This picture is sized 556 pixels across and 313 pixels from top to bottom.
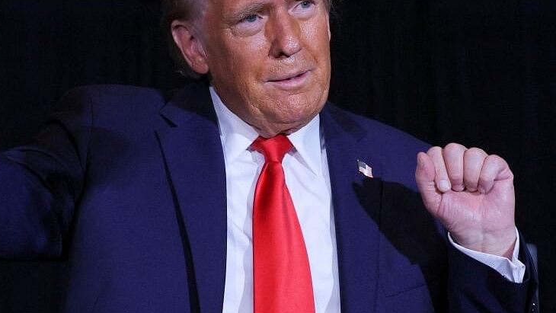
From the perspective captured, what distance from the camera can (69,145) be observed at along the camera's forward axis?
4.37 ft

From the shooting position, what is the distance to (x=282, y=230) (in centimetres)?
128

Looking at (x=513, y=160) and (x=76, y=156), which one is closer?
(x=76, y=156)

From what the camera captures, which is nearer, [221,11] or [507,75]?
[221,11]

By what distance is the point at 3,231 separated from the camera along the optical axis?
45.6 inches

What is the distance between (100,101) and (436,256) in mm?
535

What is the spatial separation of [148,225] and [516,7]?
4.48m

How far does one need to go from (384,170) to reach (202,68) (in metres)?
0.34

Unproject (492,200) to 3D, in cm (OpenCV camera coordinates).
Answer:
(29, 6, 129)

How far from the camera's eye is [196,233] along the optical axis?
1233 mm

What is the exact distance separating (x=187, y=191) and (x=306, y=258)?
0.18 m

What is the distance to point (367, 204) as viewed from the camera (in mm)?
1350

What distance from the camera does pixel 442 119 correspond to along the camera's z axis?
5249 millimetres

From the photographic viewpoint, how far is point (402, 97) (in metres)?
5.34

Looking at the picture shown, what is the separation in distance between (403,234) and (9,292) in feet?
13.1

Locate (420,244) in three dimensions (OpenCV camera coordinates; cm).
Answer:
(20, 12, 136)

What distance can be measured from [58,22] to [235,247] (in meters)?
4.20

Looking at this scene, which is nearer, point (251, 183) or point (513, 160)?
point (251, 183)

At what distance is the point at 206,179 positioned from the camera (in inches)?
51.0

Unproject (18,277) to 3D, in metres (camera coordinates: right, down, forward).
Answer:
(-1.36, 0.63, 4.96)

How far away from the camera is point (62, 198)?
1277mm
